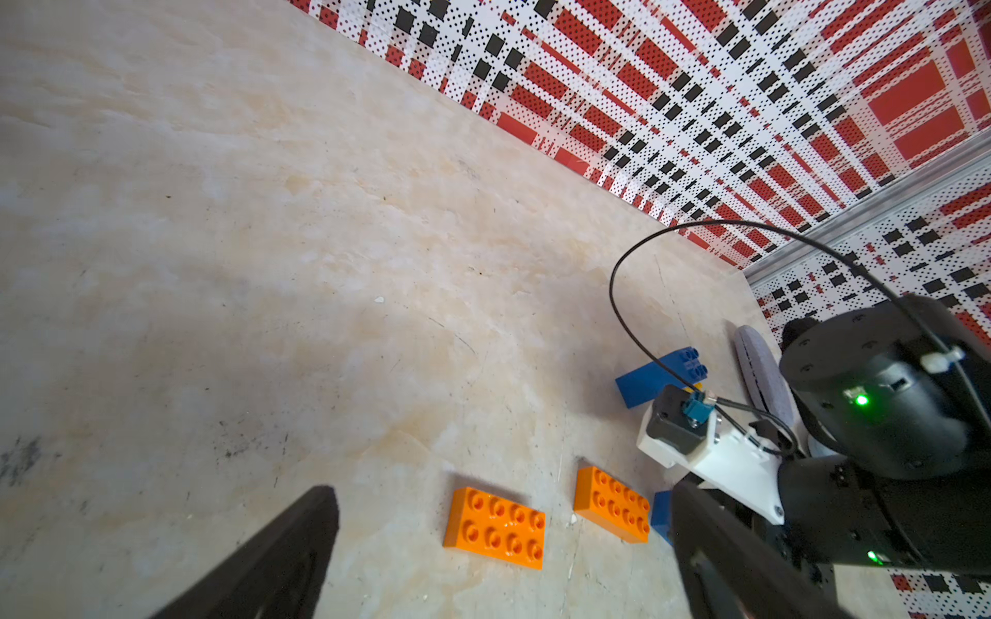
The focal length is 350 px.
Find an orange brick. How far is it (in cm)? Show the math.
Pixel: (493, 527)
Edge pixels: (449, 515), (544, 538)
Size in the image = √((544 - 449)² + (538 - 515)²) = 98 px
True size ≈ 6.6 cm
Distance from the camera = focal length · true size / size in the image = 350 · 6.6 / 98 = 23.6 cm
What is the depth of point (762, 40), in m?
0.463
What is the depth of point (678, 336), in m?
0.502
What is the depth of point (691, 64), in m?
0.486
